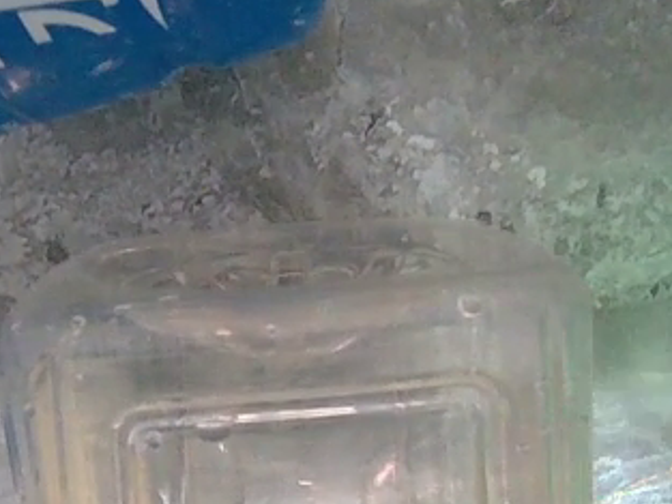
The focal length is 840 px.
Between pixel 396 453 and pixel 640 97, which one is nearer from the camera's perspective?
pixel 396 453

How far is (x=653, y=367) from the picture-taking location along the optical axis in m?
0.134

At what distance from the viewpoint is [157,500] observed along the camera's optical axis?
0.081m

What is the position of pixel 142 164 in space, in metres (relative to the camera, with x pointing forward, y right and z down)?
(0.121, -0.028, -0.013)

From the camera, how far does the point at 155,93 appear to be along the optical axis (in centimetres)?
12.0

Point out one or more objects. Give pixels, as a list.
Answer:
- clear bottle (301,462)

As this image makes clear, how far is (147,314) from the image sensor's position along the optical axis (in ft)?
0.267

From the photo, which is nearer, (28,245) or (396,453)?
(396,453)

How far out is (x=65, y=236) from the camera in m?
0.121

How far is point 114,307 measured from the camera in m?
0.082

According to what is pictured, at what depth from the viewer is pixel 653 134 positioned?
0.129 meters

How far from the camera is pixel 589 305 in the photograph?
0.130 m

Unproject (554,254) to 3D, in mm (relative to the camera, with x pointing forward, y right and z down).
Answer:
(129, 33, 0)

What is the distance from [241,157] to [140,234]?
0.061 feet

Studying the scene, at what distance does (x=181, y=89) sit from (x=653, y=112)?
0.070 m

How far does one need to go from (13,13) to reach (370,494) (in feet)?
0.179

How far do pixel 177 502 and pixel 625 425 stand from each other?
0.082 metres

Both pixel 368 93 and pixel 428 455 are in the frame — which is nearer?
pixel 428 455
